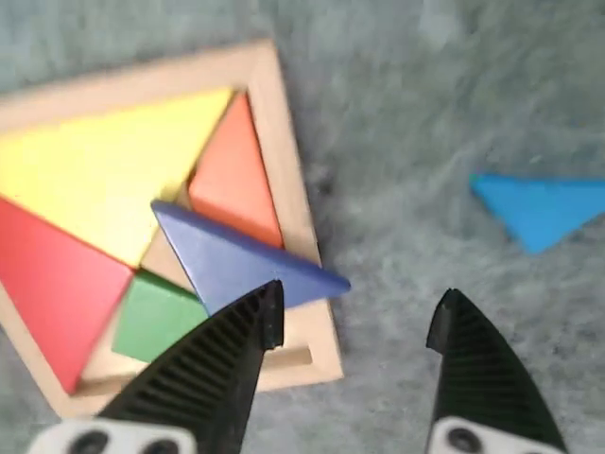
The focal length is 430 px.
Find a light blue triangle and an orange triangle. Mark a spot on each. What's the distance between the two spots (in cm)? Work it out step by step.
Light blue triangle: at (544, 208), depth ≈ 13.6 cm
Orange triangle: at (231, 176), depth ≈ 13.3 cm
Gap across the image ≈ 9.9 cm
Depth gap = 13.6 − 13.3 = 0.3 cm
Total distance = √(gap across the image² + depth gap²) = √(9.9² + 0.3²) = 9.9 cm
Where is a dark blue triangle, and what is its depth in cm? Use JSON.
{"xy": [236, 260], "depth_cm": 13.7}
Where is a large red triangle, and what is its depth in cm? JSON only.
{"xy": [52, 284], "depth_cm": 15.1}
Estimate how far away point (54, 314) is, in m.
0.156
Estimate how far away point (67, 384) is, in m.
0.170
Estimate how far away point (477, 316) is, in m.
0.108
